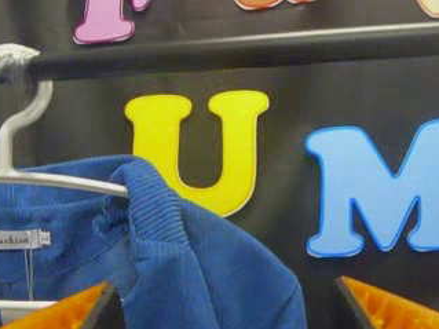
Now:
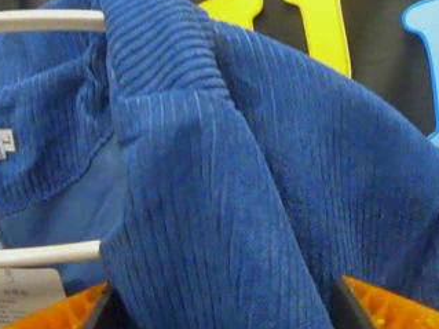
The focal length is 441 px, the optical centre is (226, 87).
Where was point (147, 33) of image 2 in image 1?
[153, 210]
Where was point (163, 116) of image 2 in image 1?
[159, 252]
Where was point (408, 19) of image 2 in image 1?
[310, 143]
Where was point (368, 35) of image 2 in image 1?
[275, 150]
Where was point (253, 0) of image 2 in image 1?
[183, 104]
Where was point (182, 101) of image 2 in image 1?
[169, 247]
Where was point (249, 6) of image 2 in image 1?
[179, 108]
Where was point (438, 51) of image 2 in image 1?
[330, 171]
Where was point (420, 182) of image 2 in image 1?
[276, 286]
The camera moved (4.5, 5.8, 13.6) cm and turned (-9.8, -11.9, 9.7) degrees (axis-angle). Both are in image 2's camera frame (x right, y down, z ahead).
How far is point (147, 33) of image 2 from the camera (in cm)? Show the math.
Same point in image 1: (153, 210)
Lens distortion: too large to triangulate
Depth: about 12.9 cm
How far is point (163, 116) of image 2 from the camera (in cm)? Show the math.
Same point in image 1: (159, 252)
Lens distortion: too large to triangulate
Depth: about 11.7 cm
